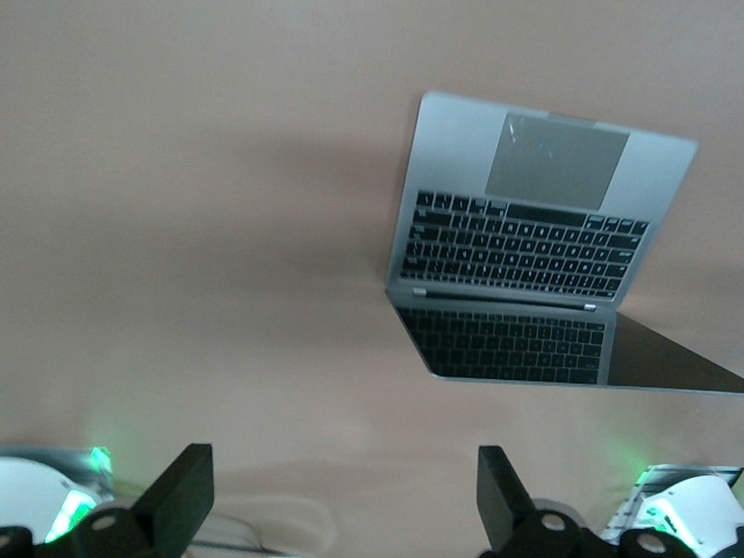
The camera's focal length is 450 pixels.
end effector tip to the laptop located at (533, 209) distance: 0.390 m
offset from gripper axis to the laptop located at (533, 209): right 0.178 m, up 0.113 m
